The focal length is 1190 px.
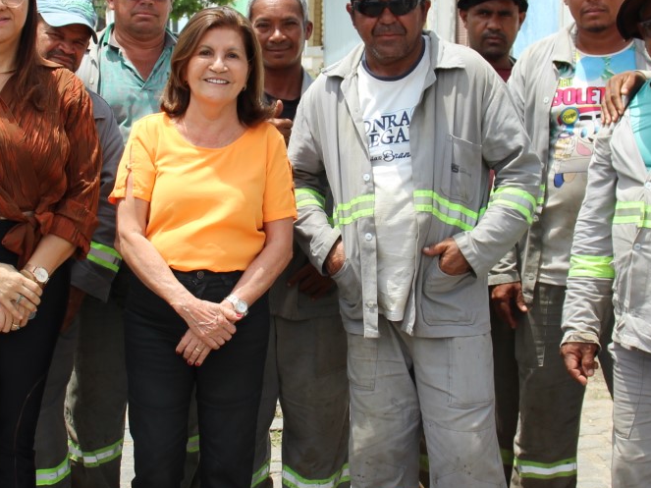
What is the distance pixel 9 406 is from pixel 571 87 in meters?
2.27

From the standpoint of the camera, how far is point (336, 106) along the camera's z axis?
3993 mm

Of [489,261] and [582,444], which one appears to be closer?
[489,261]

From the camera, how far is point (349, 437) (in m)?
4.36

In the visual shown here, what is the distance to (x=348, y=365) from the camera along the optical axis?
13.5 ft

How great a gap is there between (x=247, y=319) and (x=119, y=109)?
1129 millimetres

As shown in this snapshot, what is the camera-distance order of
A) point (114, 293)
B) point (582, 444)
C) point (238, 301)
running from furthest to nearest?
point (582, 444) > point (114, 293) > point (238, 301)

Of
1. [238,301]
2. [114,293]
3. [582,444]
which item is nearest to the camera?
[238,301]

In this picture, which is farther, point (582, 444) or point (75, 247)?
point (582, 444)

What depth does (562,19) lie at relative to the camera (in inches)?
470

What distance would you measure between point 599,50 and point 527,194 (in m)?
0.81

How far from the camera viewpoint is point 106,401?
446 cm

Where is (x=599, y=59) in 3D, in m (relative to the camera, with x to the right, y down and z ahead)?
(0.98, -0.66, 4.34)

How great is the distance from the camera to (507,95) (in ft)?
12.9

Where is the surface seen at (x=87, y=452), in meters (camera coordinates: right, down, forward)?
(-0.90, 0.79, 4.48)

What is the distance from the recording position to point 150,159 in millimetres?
3737

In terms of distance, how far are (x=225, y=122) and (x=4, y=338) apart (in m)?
0.97

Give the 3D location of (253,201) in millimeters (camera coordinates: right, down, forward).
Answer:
(-228, -134, 3749)

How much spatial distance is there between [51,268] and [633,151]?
72.9 inches

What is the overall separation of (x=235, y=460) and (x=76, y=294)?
852 mm

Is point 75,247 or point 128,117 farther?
point 128,117

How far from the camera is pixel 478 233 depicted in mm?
3761

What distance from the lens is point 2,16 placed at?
3.54 m
